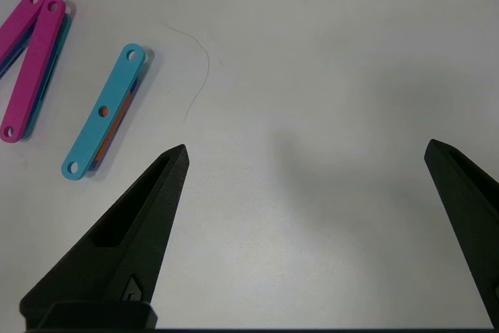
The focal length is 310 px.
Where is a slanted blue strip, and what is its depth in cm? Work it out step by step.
Location: (127, 68)
Edges: (69, 179), (139, 46)
Span in the image = sqrt((139 - 69)^2 + (179 - 46)^2) = 150 px
Real span ≈ 11.7 cm
Depth = focal length * real span / span in the image = 310 * 11.7 / 150 = 24.2 cm
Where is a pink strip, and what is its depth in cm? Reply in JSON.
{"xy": [31, 73], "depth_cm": 25.7}
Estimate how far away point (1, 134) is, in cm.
25.6
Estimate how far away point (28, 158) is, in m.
0.26
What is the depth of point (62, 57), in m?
0.27
